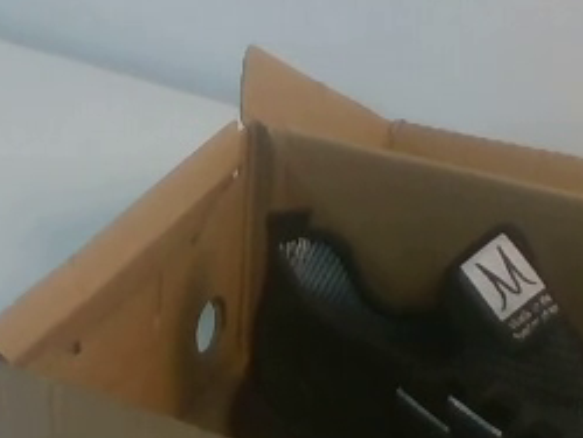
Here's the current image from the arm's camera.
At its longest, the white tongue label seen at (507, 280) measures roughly 4 centimetres.
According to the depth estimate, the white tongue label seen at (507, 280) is 56 centimetres from the camera.
